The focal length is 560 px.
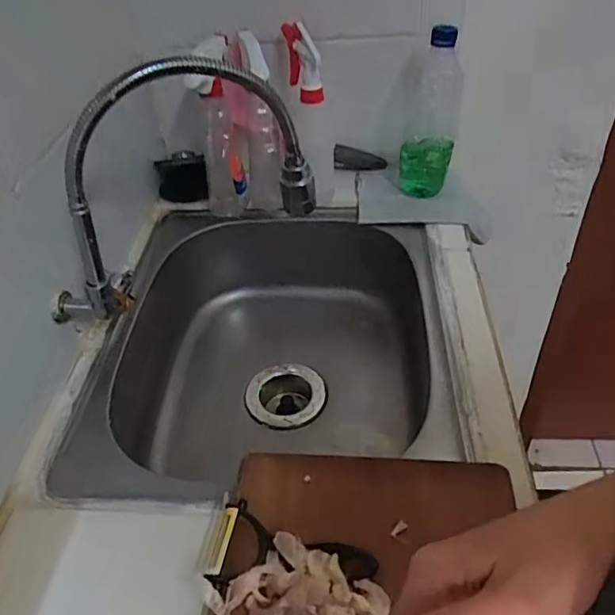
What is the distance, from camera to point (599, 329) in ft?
4.67

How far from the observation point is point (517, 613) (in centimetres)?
21.9

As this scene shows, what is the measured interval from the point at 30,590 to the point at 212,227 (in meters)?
0.49

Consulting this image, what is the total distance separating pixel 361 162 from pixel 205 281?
310 mm

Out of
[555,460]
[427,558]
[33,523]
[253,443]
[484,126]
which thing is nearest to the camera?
[427,558]

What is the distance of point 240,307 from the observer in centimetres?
89.2

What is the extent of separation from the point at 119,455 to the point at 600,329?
128.7 cm

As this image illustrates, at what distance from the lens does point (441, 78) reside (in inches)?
29.32

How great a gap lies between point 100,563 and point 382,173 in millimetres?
675

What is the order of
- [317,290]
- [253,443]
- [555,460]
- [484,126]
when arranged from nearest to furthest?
[253,443], [484,126], [317,290], [555,460]

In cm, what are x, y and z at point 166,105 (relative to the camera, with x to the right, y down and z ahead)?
(-20.0, -28.8, 79.4)

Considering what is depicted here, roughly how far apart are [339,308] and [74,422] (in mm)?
461

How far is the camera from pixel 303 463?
1.563 ft

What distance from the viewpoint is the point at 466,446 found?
1.693 ft

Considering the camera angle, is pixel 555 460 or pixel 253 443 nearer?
pixel 253 443

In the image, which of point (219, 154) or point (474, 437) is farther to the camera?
point (219, 154)

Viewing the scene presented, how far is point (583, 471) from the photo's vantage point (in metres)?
1.51

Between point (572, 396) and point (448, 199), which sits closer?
point (448, 199)

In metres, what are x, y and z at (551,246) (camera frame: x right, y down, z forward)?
(0.429, -0.108, 0.980)

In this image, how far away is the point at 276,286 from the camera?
0.87 meters

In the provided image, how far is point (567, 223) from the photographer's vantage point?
0.96 meters

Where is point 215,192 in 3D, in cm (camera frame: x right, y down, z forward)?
(-13.3, -16.8, 81.1)

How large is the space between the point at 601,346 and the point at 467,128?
0.93 meters
